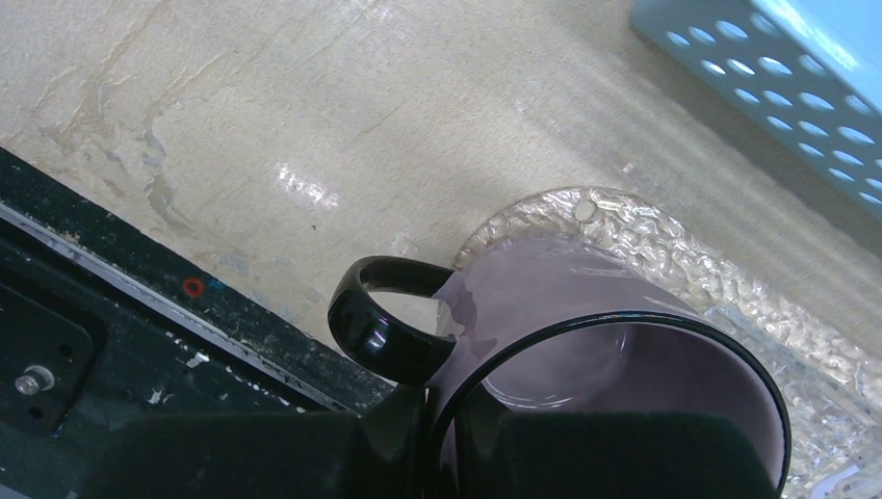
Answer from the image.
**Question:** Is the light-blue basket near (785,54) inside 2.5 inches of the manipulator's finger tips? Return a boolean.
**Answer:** False

